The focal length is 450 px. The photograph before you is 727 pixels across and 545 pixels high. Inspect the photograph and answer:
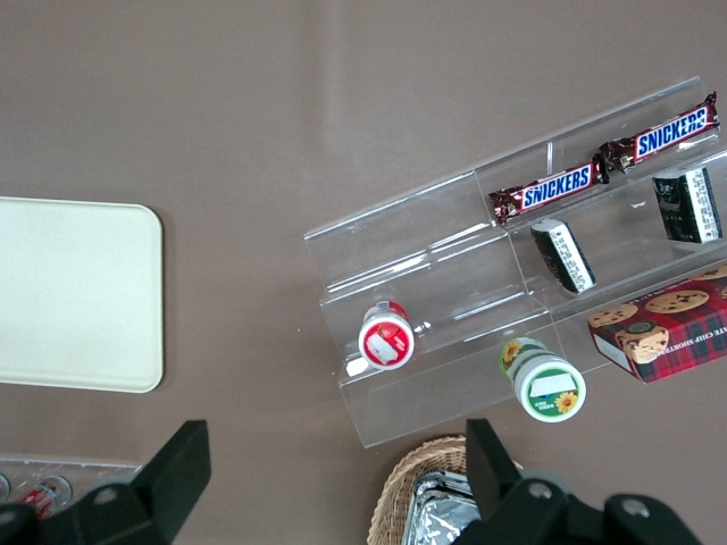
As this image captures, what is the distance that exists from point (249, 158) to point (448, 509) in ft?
1.626

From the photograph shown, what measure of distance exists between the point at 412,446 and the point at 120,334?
424 mm

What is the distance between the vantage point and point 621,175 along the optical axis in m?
0.488

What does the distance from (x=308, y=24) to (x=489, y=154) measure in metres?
0.269

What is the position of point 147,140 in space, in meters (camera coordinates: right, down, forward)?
(-0.285, -0.165, 0.579)

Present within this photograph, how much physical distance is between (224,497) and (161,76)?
0.572 meters

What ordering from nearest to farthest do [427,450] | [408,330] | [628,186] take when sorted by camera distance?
[408,330]
[628,186]
[427,450]

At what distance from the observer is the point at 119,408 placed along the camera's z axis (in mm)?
632

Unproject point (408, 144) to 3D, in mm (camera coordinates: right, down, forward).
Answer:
(47, -154, 558)

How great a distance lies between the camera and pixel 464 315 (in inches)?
22.92

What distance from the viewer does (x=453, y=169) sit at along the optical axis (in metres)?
0.558

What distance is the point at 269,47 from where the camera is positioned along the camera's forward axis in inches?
21.66

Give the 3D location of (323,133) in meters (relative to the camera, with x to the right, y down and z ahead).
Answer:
(-0.059, -0.170, 0.562)

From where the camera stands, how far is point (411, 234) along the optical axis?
0.571 m

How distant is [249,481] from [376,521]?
18.7 centimetres

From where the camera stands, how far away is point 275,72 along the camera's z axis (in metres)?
0.555

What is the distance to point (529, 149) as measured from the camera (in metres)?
0.552

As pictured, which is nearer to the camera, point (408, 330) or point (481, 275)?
point (408, 330)

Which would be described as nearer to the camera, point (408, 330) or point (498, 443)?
point (498, 443)

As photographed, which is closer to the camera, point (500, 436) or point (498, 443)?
point (498, 443)

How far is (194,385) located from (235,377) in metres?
0.058

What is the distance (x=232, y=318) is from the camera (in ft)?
1.973

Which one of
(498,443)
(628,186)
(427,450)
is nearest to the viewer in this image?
(498,443)
